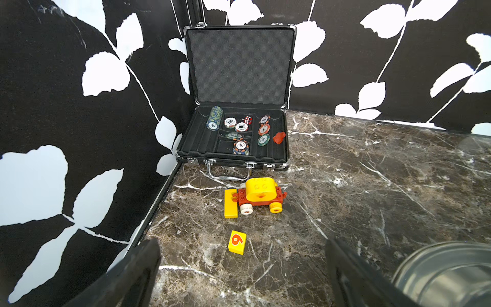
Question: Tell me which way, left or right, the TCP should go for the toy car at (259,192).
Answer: Right

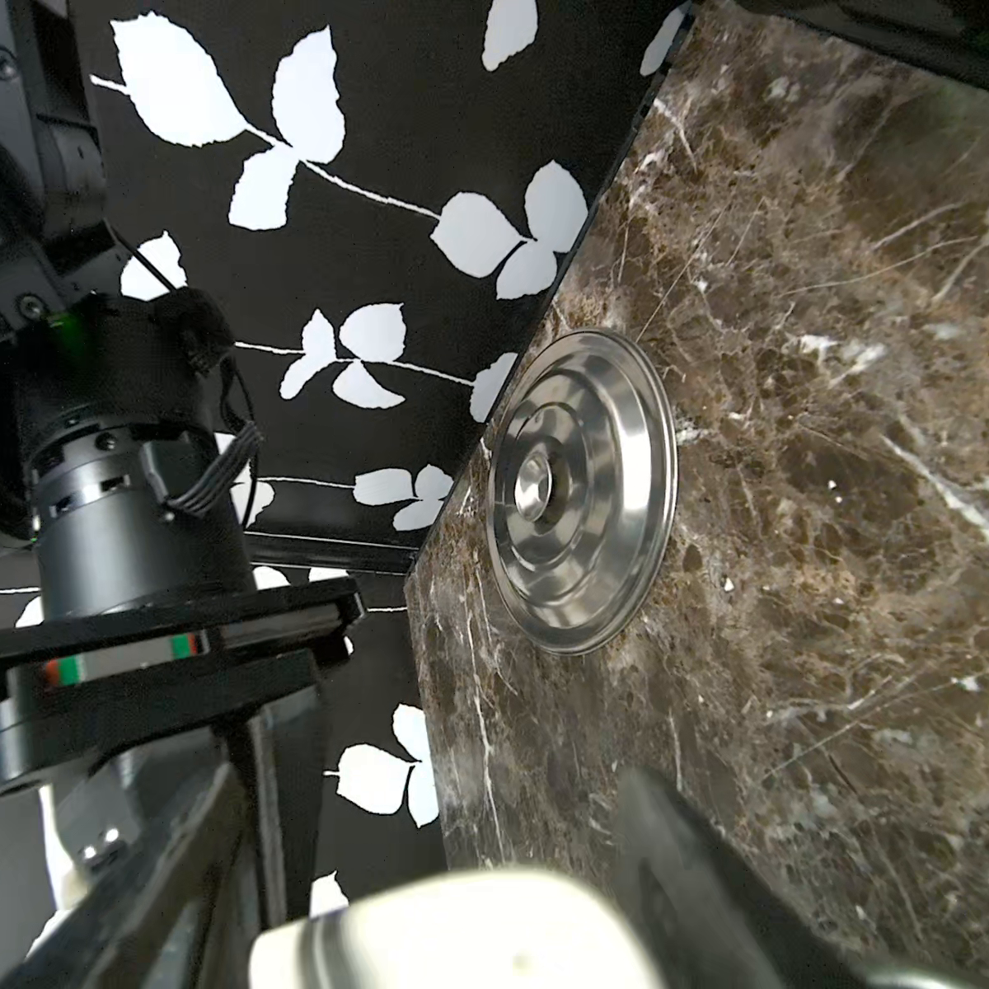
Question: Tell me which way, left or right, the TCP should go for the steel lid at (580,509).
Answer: Right

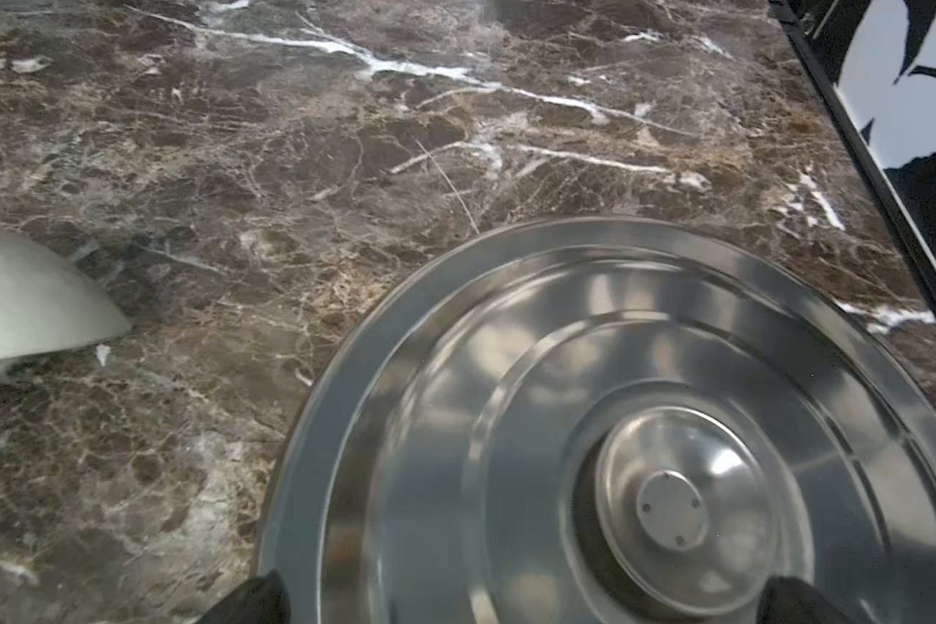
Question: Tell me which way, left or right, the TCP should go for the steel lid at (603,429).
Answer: Right

